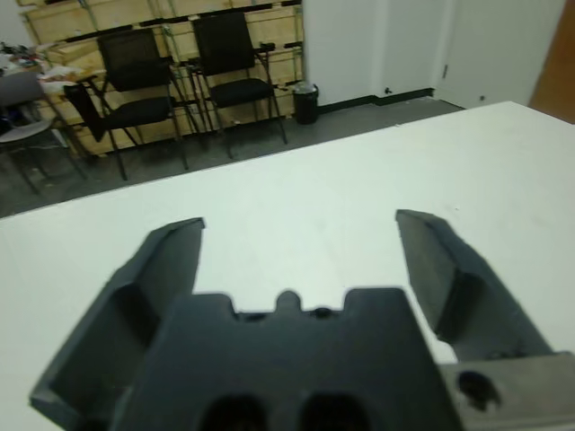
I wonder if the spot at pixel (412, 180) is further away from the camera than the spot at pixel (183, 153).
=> No.
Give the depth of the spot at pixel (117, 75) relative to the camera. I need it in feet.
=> 6.4 feet.
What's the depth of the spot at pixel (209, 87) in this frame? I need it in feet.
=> 7.0 feet.
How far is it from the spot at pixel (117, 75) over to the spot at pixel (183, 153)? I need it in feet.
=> 2.4 feet.
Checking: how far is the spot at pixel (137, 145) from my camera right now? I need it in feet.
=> 7.6 feet.
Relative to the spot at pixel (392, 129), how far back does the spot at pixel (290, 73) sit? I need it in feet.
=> 6.1 feet.
